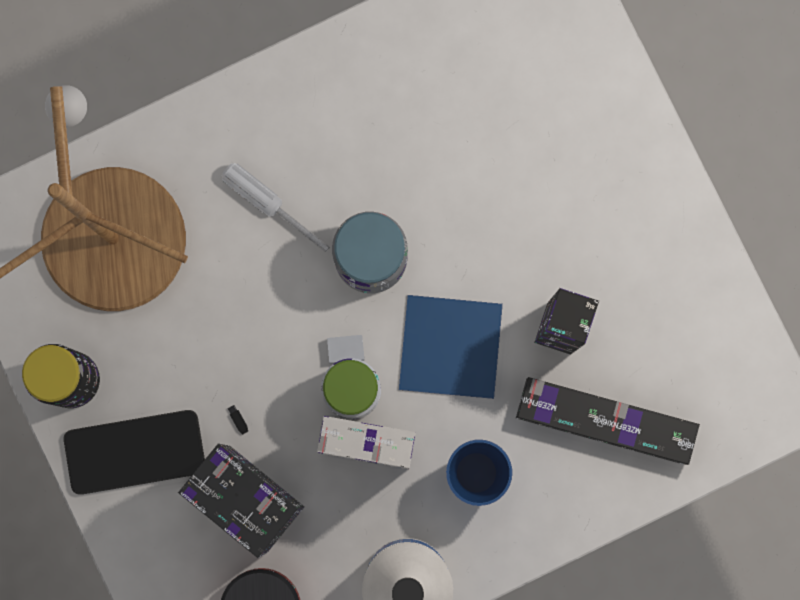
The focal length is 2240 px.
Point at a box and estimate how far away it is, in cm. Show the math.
Location: (607, 421)
Opposite edges: (521, 397), (693, 444)
Size in pixels = √((693 - 521)² + (444 - 397)²) = 178 px
Physical size ≈ 18.9 cm
Distance = focal length · physical size / size in pixels = 2240 · 18.9 / 178 = 237.8 cm
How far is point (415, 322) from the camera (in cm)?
241.1
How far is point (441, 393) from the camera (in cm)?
240.4
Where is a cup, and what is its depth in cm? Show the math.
Location: (479, 472)
Opposite edges: (456, 496), (502, 449)
Size in pixels = √((502 - 456)² + (496 - 449)²) = 66 px
Physical size ≈ 6.9 cm
Distance = focal length · physical size / size in pixels = 2240 · 6.9 / 66 = 234.2 cm
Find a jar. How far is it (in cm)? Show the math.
Location: (60, 376)
Opposite edges: (51, 404), (70, 348)
Size in pixels = √((70 - 51)² + (404 - 348)²) = 59 px
Physical size ≈ 5.9 cm
Distance = focal length · physical size / size in pixels = 2240 · 5.9 / 59 = 224.0 cm
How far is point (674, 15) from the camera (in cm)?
310.2
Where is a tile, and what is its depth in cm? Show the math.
Location: (450, 346)
Opposite edges: (403, 342), (497, 351)
Size in pixels = √((497 - 403)² + (351 - 342)²) = 94 px
Physical size ≈ 10.2 cm
Distance = focal length · physical size / size in pixels = 2240 · 10.2 / 94 = 243.1 cm
